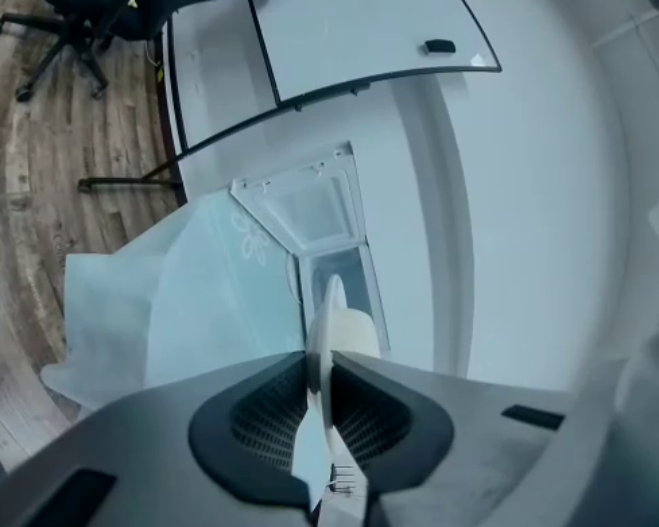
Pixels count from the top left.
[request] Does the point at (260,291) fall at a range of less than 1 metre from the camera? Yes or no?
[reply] Yes
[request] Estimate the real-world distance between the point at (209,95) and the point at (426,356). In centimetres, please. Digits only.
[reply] 200.6
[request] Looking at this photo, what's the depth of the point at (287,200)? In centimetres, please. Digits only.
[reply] 41.8
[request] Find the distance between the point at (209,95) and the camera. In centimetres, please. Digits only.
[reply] 81.5
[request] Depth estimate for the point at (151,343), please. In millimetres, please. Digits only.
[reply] 165
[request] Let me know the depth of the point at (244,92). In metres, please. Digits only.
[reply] 0.806
